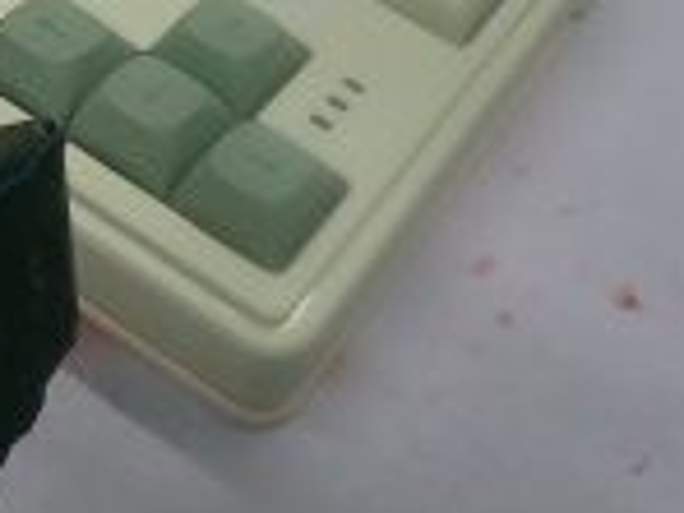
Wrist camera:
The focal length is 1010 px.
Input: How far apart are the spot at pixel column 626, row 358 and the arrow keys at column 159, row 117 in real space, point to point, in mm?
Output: 90 millimeters
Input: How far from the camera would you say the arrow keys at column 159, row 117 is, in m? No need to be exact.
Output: 0.14 meters
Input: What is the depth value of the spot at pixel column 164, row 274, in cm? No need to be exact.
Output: 14 centimeters
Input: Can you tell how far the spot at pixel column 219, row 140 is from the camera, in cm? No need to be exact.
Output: 14 centimeters
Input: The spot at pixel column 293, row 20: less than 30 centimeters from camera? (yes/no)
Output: Yes
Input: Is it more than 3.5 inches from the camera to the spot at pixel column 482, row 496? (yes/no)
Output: Yes
